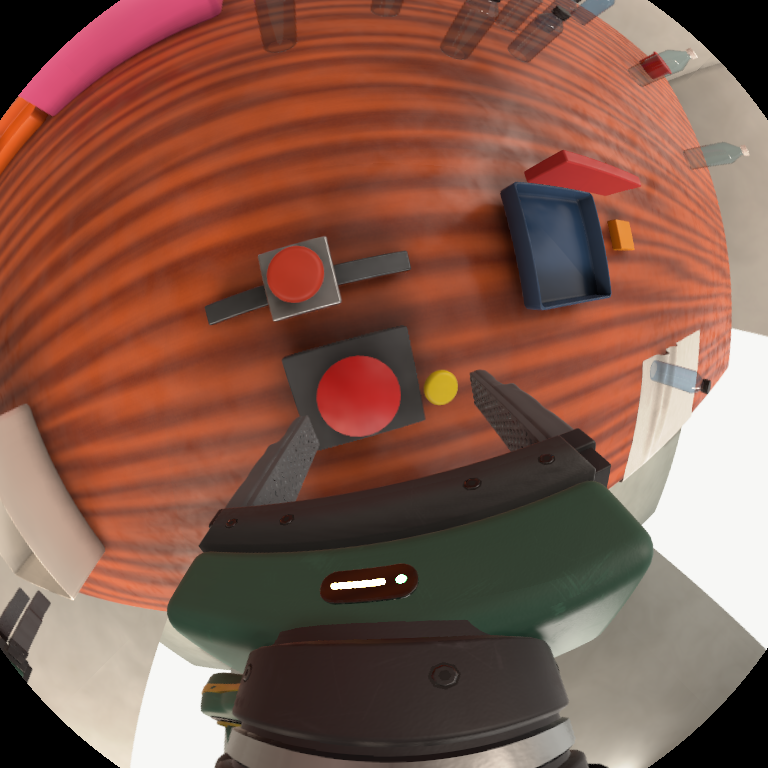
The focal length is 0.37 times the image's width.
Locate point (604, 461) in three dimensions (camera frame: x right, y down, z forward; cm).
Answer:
(6.7, 2.3, 6.4)

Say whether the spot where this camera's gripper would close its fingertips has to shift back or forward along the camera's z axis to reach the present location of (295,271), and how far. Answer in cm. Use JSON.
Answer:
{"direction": "back", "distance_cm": 3.2}

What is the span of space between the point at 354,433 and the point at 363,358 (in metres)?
0.06

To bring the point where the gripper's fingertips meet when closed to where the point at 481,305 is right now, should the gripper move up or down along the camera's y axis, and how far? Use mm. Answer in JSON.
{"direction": "up", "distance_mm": 97}

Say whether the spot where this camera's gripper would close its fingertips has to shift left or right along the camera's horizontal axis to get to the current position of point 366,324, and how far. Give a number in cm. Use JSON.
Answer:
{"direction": "left", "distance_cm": 2.1}

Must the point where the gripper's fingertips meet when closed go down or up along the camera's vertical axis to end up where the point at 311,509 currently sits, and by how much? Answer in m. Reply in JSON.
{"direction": "down", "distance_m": 0.017}

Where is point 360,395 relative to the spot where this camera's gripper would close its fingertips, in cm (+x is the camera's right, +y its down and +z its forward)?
(-2.3, -0.9, 3.3)

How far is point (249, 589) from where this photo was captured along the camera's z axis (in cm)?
4.5

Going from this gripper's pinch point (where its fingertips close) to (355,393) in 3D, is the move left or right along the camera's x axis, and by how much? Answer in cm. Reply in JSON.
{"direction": "left", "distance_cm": 2.7}

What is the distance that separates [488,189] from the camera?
0.769 ft

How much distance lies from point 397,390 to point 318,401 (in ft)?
0.21

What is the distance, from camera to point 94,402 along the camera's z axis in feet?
0.68

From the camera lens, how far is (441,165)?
8.68 inches

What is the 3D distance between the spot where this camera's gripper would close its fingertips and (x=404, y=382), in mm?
66

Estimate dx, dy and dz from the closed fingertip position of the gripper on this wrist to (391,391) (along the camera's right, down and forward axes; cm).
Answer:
(0.1, -1.2, 4.0)

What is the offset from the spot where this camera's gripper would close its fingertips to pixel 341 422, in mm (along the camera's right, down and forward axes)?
(-39, 13, 39)

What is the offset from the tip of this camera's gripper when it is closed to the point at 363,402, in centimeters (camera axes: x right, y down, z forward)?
(-2.1, -0.3, 3.5)

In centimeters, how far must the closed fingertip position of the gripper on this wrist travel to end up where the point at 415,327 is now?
10.5

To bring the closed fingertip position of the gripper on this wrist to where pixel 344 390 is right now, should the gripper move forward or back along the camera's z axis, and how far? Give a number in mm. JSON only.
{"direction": "forward", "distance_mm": 29}

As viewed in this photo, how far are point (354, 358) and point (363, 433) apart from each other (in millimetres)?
63
